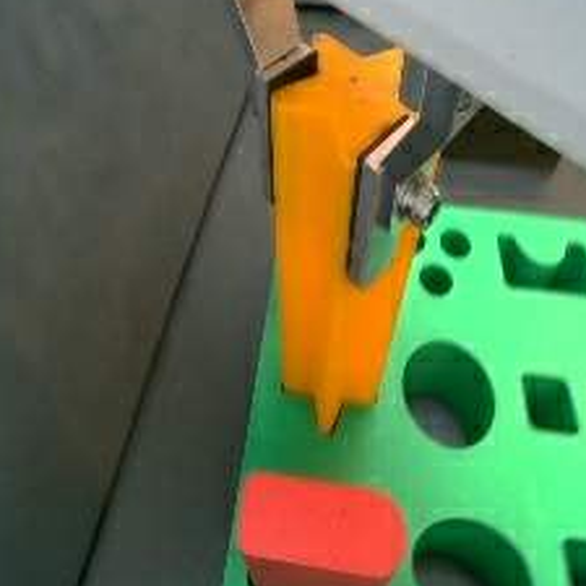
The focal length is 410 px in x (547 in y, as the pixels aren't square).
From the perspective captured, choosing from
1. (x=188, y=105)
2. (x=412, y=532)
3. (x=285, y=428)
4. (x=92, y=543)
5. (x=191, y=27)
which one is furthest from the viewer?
(x=191, y=27)

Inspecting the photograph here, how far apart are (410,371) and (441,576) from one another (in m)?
0.090

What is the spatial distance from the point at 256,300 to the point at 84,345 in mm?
127

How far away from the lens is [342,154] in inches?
5.03

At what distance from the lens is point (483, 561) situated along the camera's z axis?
0.215 m

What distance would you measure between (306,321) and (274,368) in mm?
68

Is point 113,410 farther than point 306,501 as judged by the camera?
Yes

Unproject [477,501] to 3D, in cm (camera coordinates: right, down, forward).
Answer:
(9.5, 8.0, 20.5)

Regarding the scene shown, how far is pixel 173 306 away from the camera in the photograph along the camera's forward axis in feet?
1.088

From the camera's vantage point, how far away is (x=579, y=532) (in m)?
0.196

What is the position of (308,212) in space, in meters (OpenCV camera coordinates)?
(0.006, -0.022, 0.149)

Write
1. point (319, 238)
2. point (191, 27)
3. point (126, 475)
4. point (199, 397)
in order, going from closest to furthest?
point (319, 238)
point (126, 475)
point (199, 397)
point (191, 27)

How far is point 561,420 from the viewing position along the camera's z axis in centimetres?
23.7

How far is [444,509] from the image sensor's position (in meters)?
0.203

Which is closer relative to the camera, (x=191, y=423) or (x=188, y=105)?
(x=191, y=423)

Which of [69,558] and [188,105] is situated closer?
[69,558]

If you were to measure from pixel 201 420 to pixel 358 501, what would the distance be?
0.155 meters

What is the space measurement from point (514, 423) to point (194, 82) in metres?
0.353

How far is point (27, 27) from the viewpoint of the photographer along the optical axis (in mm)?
290

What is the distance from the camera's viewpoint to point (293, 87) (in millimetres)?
133

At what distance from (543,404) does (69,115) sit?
354mm

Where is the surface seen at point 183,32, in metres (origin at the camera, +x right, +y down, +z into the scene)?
(-0.108, -0.194, 0.407)

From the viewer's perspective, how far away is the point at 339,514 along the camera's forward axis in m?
0.155
